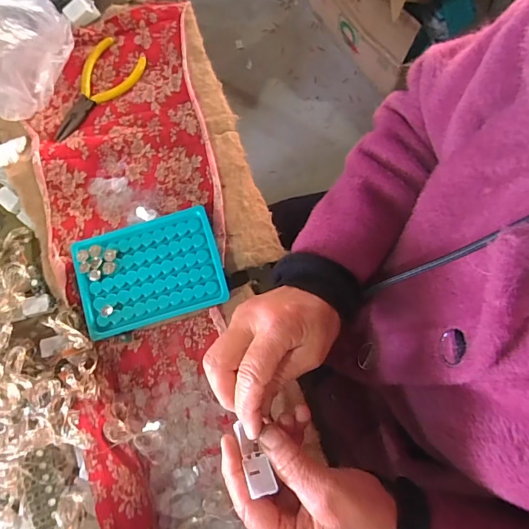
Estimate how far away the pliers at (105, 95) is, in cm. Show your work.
Edges: (115, 40), (56, 141)
True size parallel to the image plane ≈ 12.4 cm
Apparent size = √((115 − 56)² + (141 − 40)²) = 117 px
Focal length ≈ 400 px
Distance = focal length × true size / apparent size = 400 × 12.4 / 117 = 42.4 cm
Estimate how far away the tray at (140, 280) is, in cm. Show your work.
Edges: (79, 294), (219, 252)
True size parallel to the image plane ≈ 14.1 cm
Apparent size = √((219 − 79)² + (294 − 252)²) = 146 px
Distance = focal length × true size / apparent size = 400 × 14.1 / 146 = 38.6 cm
